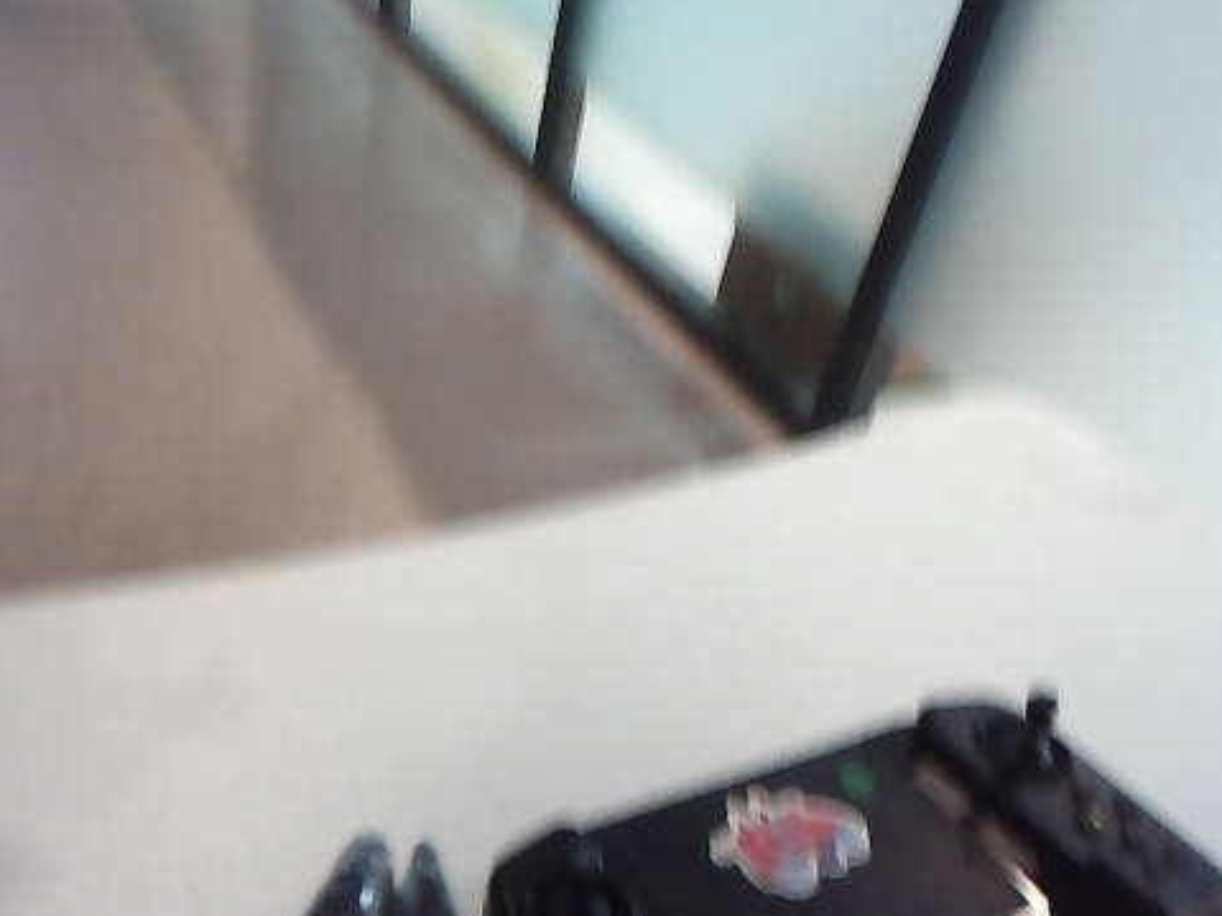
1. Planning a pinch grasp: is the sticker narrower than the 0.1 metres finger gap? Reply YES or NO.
YES
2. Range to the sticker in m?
0.347 metres
